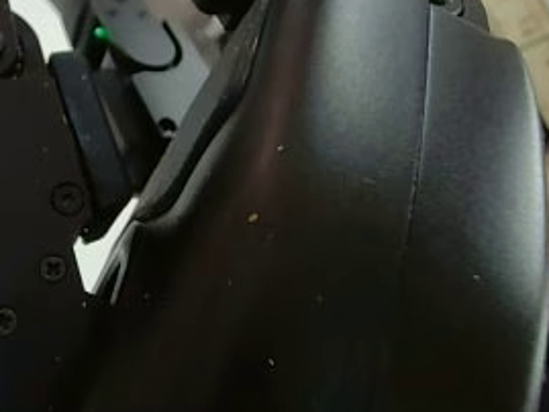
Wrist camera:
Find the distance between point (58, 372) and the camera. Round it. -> Close to 3 in.
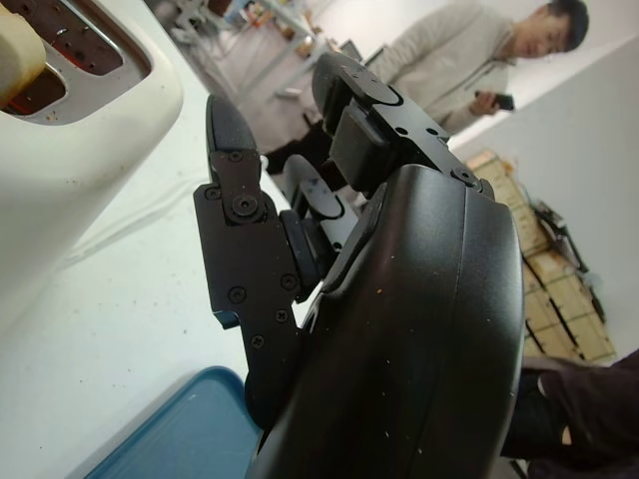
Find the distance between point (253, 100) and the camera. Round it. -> Close to 89 in.
